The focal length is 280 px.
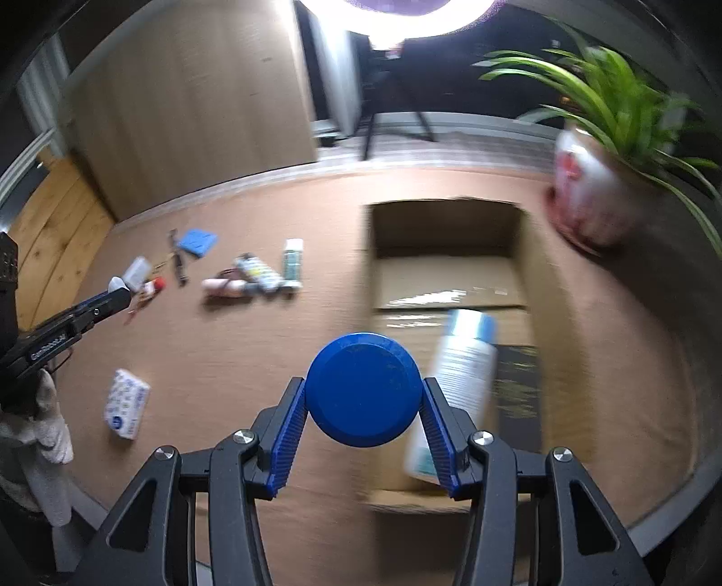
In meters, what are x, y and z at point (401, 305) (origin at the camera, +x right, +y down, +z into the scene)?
(0.038, -0.006, 0.267)

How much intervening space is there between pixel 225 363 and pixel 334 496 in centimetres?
17.2

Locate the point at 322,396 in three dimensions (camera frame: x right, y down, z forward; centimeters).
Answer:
(-1.5, 3.2, 10.3)

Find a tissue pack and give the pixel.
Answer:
[126,403]

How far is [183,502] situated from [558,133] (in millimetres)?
794

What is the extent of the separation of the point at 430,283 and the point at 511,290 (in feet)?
0.286

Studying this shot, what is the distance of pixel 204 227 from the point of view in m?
0.385

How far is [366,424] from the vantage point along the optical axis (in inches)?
3.92

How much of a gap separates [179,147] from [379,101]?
38.2 cm

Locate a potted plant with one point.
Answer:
(591, 193)

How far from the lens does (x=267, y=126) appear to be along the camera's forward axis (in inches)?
14.80

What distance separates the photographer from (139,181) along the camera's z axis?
0.417 meters

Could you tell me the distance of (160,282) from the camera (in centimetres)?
33.0

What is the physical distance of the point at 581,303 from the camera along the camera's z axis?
248 mm

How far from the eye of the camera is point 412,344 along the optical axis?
0.250 meters

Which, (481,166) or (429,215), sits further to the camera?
(481,166)

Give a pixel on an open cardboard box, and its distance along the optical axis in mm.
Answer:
(451, 252), 291 mm

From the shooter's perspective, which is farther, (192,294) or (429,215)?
(192,294)

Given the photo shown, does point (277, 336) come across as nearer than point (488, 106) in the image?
Yes

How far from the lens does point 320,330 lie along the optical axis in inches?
10.74

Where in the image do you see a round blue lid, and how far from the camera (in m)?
(363, 390), 0.103 m
